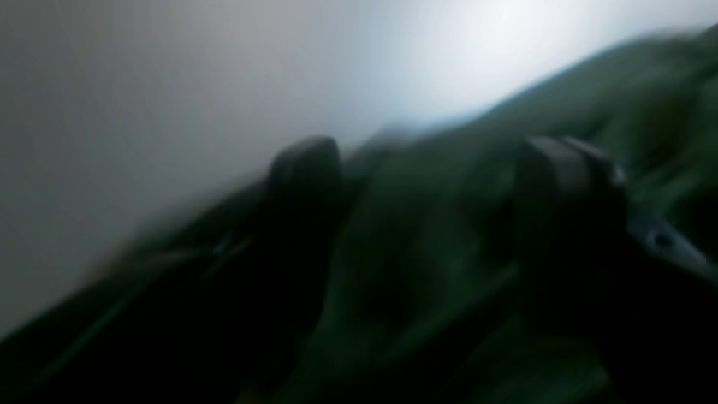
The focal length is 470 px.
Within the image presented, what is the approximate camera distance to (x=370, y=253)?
0.697 ft

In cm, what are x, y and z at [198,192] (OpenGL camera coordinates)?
(-6.3, 0.4, -20.4)

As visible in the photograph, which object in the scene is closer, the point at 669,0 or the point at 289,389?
the point at 289,389

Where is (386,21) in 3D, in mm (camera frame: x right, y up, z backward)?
(16, 101, -259)

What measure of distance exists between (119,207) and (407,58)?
15.5 cm

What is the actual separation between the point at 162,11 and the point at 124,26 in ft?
0.057

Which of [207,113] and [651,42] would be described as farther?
[651,42]

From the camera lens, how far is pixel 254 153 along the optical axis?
8.45 inches

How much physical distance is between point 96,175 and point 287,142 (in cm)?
7.2

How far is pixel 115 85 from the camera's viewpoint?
8.14 inches

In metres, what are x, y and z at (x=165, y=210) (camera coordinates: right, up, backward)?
(-0.074, -0.003, -0.198)

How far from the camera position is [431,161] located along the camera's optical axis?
0.235 metres

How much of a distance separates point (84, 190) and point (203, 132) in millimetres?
47

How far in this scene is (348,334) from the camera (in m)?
0.189

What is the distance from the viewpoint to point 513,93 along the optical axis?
270 millimetres

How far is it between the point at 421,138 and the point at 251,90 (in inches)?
3.35

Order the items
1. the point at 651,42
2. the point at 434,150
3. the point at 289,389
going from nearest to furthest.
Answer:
1. the point at 289,389
2. the point at 434,150
3. the point at 651,42

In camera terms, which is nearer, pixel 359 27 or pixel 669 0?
pixel 359 27

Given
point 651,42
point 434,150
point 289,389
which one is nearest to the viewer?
point 289,389

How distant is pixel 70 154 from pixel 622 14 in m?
0.357

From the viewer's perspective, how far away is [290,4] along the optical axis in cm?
24.4

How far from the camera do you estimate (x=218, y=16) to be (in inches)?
9.06

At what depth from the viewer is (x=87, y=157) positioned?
196 millimetres
